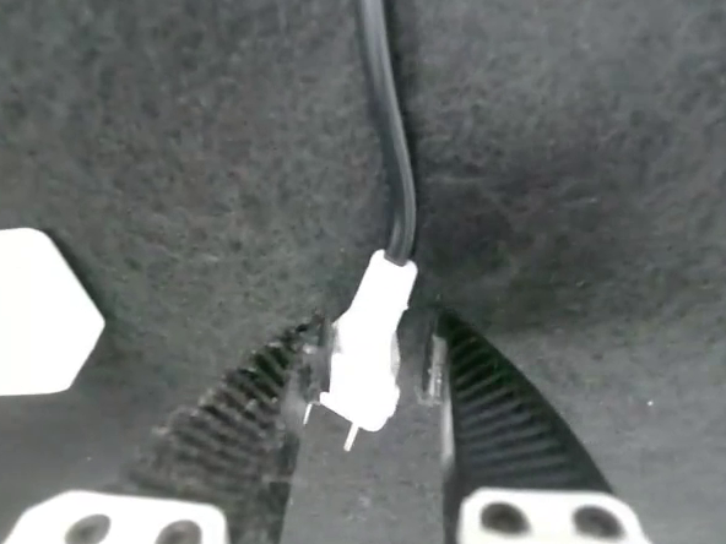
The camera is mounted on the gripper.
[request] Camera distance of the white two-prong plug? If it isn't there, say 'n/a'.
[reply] 4.6 inches
